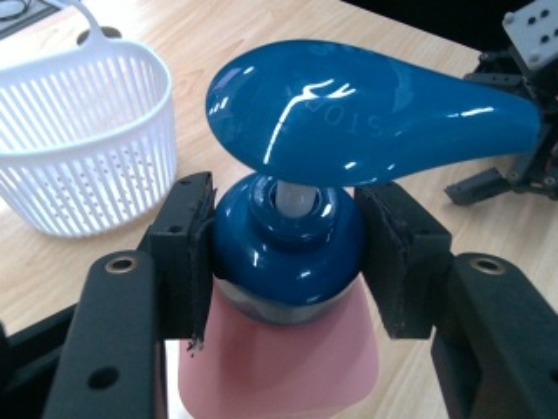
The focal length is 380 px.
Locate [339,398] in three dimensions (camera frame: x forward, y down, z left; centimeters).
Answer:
(10.3, 5.1, -1.6)

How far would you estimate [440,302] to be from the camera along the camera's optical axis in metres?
0.079

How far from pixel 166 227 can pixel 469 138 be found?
2.21 inches

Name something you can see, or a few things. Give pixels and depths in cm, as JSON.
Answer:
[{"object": "pump bottle", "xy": [300, 262], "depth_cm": 8.0}]

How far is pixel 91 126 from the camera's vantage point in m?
0.294

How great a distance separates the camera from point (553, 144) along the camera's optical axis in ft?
0.892

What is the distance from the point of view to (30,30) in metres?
0.425

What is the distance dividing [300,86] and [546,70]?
269mm

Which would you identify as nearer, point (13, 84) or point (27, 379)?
point (27, 379)

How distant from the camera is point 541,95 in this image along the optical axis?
0.272 meters

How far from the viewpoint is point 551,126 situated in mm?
269

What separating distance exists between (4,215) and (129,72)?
14.8cm

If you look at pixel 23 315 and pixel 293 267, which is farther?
pixel 23 315

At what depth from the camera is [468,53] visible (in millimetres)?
441

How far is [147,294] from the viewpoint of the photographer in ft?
0.207

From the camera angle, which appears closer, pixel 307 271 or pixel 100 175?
pixel 307 271

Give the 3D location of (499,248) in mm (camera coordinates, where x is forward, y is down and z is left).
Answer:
(296, 30, -168)

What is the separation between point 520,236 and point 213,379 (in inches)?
11.48
